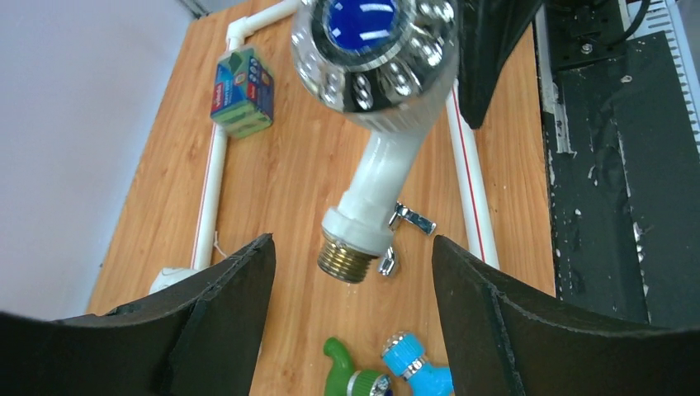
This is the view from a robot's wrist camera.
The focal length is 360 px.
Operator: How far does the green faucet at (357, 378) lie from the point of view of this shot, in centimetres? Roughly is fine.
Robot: 34cm.
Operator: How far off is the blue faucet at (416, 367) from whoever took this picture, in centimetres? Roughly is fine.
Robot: 32cm.
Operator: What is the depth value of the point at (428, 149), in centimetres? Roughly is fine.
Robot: 43cm.
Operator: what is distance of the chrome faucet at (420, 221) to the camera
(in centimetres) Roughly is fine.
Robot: 39cm.
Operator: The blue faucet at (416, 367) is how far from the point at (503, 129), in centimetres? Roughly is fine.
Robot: 27cm.
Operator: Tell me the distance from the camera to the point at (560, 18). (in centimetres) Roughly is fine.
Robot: 41cm.
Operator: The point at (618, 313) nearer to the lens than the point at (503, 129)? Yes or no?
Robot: Yes.
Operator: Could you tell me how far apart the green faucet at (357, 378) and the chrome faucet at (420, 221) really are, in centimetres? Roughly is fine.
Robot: 17cm.
